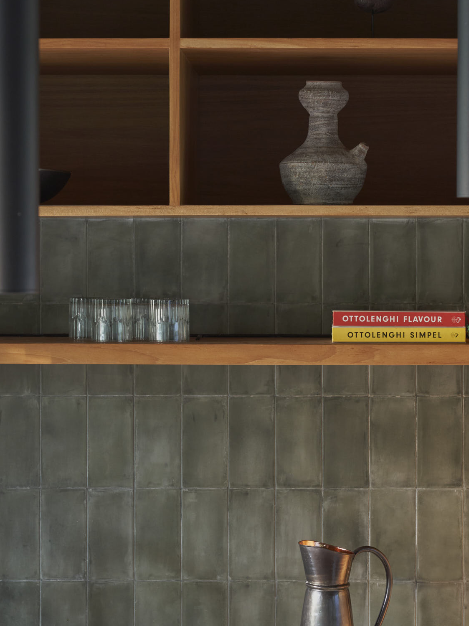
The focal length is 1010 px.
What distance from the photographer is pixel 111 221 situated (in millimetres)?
2470

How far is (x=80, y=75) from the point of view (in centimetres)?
243

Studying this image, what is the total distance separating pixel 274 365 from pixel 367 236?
0.39 metres

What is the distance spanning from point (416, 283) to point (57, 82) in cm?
100

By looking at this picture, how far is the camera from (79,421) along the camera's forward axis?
8.14 feet

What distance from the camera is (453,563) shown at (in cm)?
244

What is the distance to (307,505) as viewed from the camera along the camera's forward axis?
2455 mm

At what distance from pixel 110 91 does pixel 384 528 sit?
1.25 m

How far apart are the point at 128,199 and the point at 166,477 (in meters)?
0.68

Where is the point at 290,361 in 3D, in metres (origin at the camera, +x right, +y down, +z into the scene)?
(0.12, 0.10, 2.13)

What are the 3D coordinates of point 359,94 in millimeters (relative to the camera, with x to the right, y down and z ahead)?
(301, -526, 2404)

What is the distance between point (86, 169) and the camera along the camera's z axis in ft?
8.05

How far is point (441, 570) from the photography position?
2.44 meters

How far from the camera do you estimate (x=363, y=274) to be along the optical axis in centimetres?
245

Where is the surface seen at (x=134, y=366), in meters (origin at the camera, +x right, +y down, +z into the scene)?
(-0.24, 0.13, 2.47)

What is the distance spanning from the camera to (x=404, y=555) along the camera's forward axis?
2.44m

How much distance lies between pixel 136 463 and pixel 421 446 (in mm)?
696

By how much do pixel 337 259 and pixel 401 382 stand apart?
338mm
